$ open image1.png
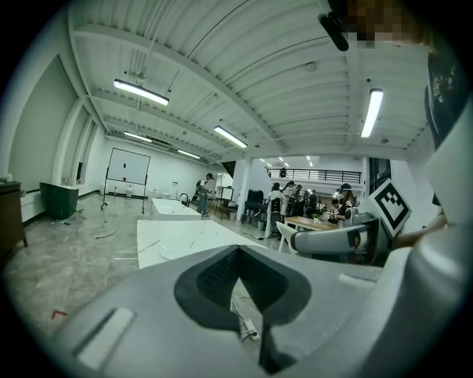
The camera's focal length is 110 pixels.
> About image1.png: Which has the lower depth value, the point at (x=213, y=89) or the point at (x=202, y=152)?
the point at (x=213, y=89)
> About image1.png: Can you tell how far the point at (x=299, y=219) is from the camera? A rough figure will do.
roughly 7 ft
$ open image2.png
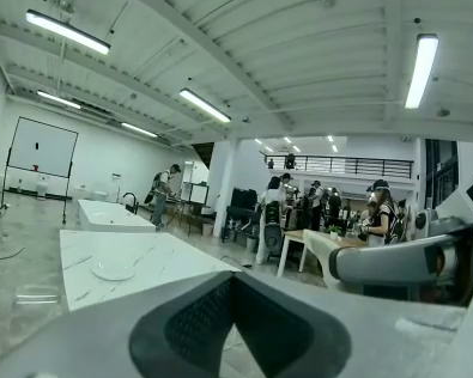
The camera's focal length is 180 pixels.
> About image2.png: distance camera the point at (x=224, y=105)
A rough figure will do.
roughly 12 ft
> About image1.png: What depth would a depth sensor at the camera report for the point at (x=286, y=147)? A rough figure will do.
roughly 11 ft
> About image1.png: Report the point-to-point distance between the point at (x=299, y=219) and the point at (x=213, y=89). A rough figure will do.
roughly 10 ft
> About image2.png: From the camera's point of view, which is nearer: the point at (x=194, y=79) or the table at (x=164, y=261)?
the table at (x=164, y=261)
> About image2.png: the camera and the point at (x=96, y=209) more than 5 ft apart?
yes
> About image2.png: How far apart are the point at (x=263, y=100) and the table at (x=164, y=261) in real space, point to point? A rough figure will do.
roughly 9 ft
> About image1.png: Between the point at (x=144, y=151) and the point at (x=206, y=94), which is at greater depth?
the point at (x=144, y=151)
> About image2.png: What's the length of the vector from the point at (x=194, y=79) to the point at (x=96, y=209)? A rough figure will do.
roughly 9 ft
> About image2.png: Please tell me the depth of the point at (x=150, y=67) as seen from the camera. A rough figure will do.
roughly 8 ft
